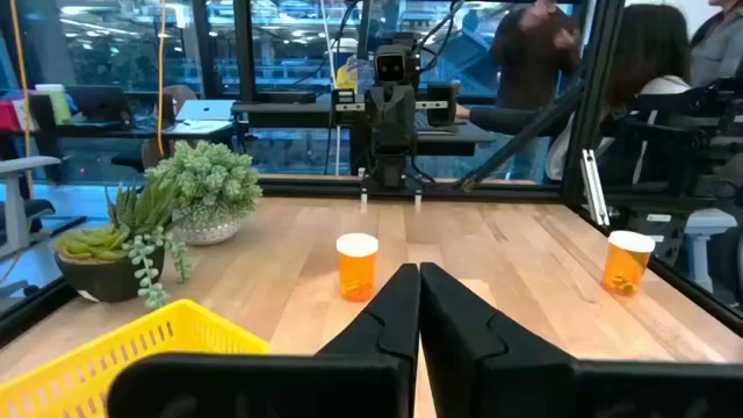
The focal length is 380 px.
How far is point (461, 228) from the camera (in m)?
0.630
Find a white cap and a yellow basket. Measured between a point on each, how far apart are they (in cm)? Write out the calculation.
White cap: at (354, 244), depth ≈ 40.7 cm
Yellow basket: at (60, 390), depth ≈ 24.7 cm
Difference across the image ≈ 20.4 cm
Depth difference = 40.7 - 24.7 = 16.0 cm
Total distance = sqrt(difference across the image^2 + depth difference^2) = sqrt(20.4^2 + 16.0^2) = 25.9 cm
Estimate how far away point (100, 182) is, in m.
3.224
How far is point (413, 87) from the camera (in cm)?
58.3
